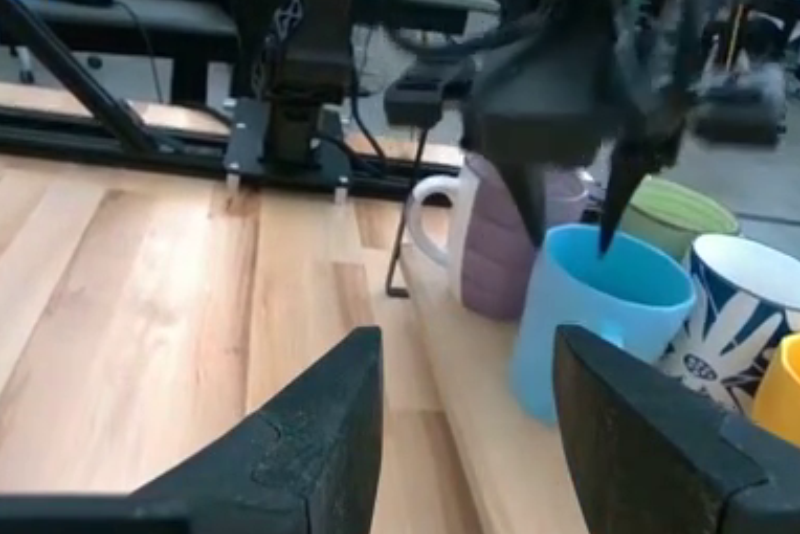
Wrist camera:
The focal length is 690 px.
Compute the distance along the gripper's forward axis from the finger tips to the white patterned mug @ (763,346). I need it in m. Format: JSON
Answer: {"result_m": 0.228}
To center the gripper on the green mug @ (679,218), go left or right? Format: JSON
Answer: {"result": "right"}
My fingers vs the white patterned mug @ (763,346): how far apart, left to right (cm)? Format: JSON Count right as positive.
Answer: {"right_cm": 17.9}
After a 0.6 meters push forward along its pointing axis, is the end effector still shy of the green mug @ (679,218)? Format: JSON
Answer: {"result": false}
